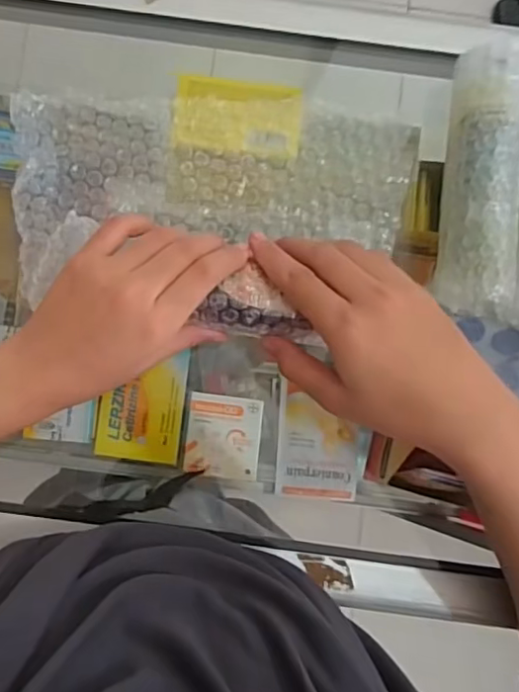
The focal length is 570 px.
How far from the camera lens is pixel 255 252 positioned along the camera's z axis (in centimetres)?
33.8

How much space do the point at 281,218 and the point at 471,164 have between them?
4.54 inches

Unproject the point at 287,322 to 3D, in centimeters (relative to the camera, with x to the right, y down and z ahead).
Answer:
(1.0, -1.3, 33.5)

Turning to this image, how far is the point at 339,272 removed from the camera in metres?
0.318

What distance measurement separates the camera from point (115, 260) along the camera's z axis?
0.301 metres

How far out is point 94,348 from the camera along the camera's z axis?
290 millimetres

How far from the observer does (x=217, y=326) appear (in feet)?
1.109

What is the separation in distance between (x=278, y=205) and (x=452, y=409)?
0.168 meters

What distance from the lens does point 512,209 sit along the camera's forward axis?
37.5 cm

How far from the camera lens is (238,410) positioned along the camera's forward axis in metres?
0.543

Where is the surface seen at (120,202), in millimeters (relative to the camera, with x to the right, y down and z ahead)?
(-94, -93, 358)

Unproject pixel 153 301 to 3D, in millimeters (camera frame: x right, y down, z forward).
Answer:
(-59, -24, 296)

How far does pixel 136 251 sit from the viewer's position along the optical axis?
30.5cm

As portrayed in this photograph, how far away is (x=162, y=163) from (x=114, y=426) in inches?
9.73

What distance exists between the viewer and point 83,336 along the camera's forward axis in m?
0.289
